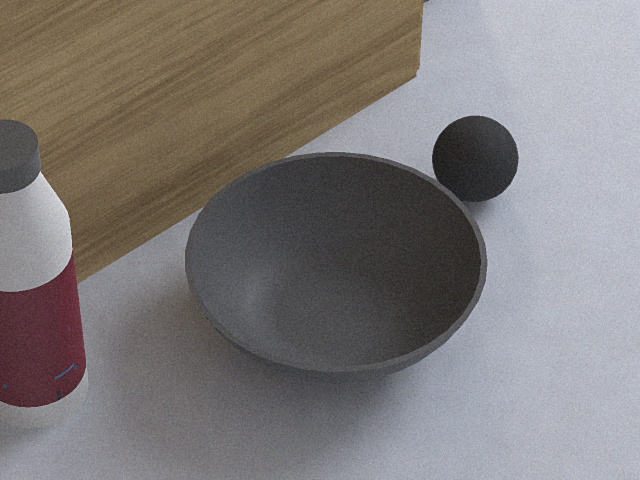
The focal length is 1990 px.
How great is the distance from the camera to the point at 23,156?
0.794 meters

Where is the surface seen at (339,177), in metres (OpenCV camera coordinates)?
(0.009, -0.030, 0.960)

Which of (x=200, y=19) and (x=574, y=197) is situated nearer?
(x=200, y=19)

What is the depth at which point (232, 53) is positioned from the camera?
3.072ft

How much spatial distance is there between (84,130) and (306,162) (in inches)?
4.64

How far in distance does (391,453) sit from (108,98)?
0.203m

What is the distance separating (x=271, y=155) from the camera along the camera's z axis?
100.6 centimetres

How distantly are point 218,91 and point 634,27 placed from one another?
0.876 feet

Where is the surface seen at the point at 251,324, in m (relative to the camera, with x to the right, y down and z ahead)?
(-0.032, 0.039, 0.926)

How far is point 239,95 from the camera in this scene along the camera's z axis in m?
0.959

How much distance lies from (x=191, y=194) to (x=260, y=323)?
0.085m

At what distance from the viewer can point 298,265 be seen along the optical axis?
95.6 centimetres

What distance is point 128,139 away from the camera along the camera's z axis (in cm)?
91.8

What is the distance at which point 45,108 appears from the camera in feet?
2.840

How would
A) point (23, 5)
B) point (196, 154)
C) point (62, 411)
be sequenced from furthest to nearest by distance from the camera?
point (196, 154) > point (62, 411) > point (23, 5)

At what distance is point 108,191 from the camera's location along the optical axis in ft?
3.049

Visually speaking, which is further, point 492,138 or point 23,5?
point 492,138
